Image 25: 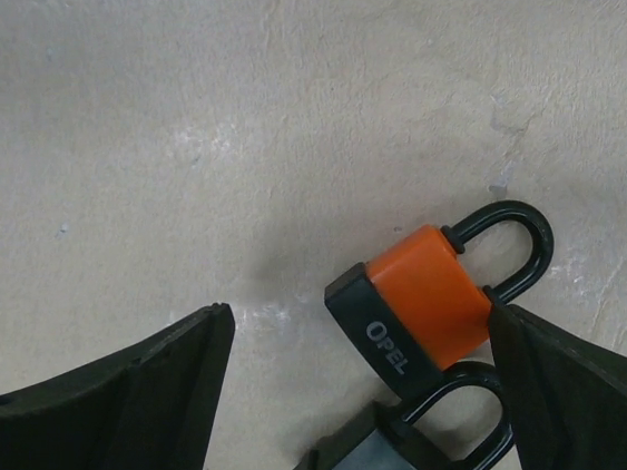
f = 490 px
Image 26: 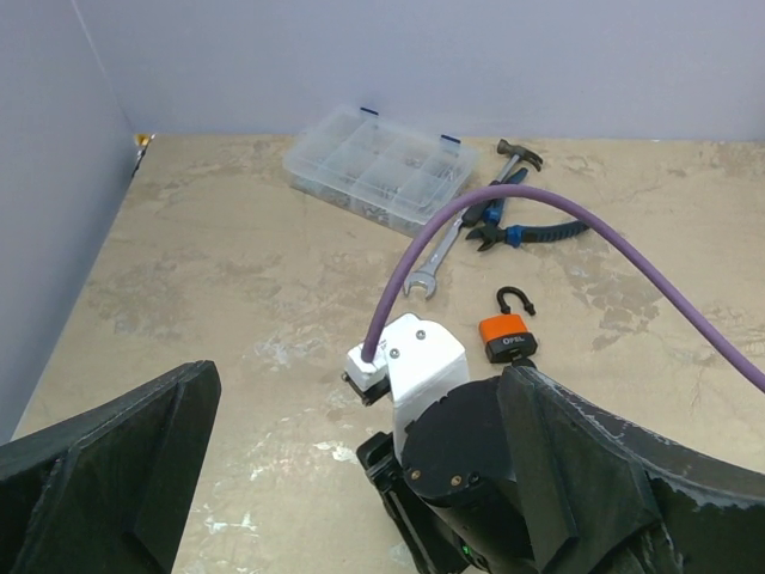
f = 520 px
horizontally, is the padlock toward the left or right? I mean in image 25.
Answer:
Right
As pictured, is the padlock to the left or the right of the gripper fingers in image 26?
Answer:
Right
